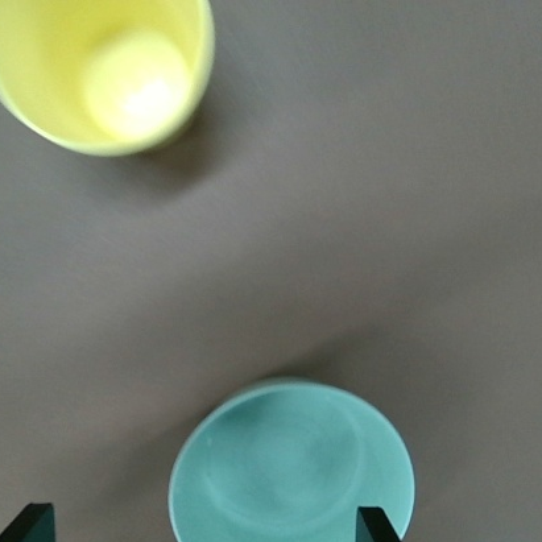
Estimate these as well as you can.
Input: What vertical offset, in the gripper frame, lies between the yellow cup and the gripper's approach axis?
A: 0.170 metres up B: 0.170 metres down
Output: A
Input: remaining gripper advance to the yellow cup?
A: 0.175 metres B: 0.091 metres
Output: B
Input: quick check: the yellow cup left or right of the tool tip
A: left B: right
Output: A
